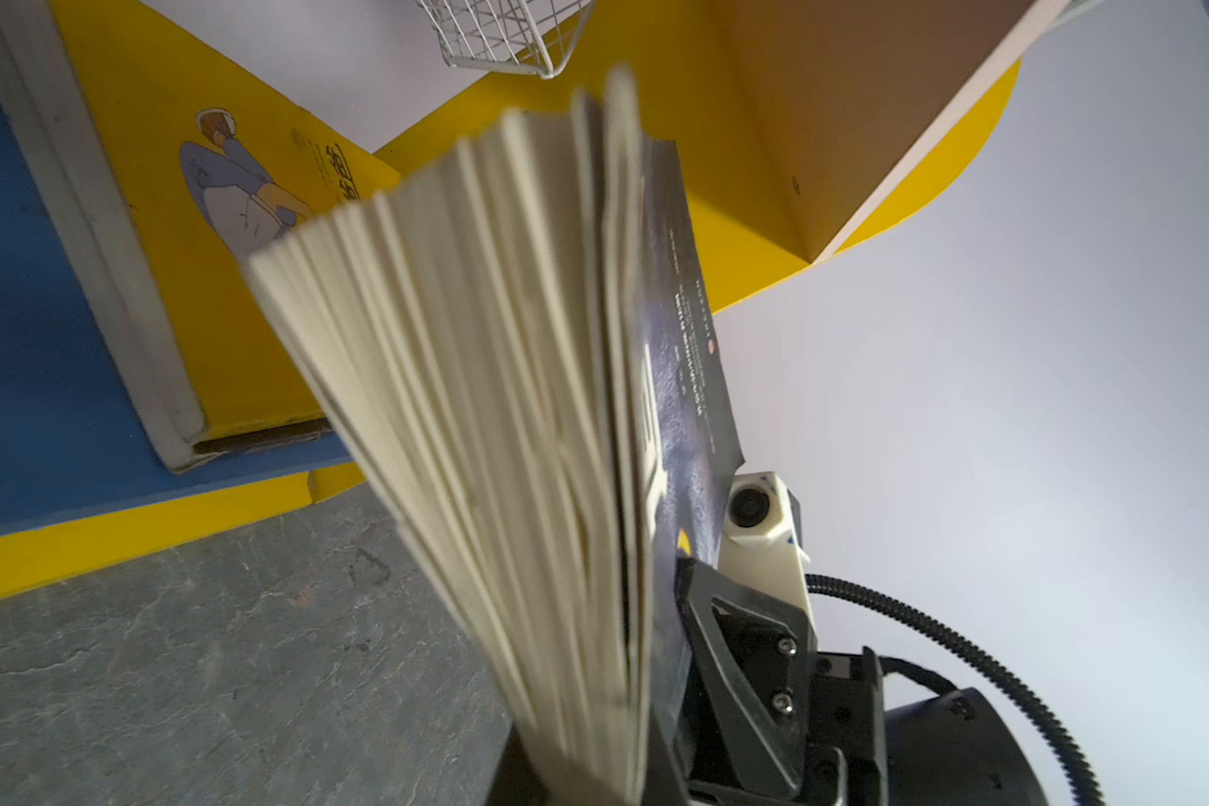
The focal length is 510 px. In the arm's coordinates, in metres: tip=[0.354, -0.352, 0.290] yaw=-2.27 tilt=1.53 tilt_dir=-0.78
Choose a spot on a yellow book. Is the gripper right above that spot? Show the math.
Yellow book: pixel (179, 164)
Spot straight below the gripper: below the picture
Error right in the picture ≈ -0.133 m
Error up in the picture ≈ 0.153 m
Picture right, in the arm's axes = (cos(yaw), sin(yaw)) = (cos(-2.27), sin(-2.27)) = (-0.644, -0.765)
Picture up, in the arm's axes = (-sin(yaw), cos(yaw)) = (0.765, -0.644)
Move = error right · picture right + error up · picture up = -0.133 · (-0.644, -0.765) + 0.153 · (0.765, -0.644) = (0.203, 0.003) m
New position = tip + move = (0.354, -0.352) + (0.203, 0.003) = (0.557, -0.349) m
Distance to move = √(0.203² + 0.003²) = 0.203 m
Lined up (within 0.02 m)? 0.203 ≥ 0.02, so no
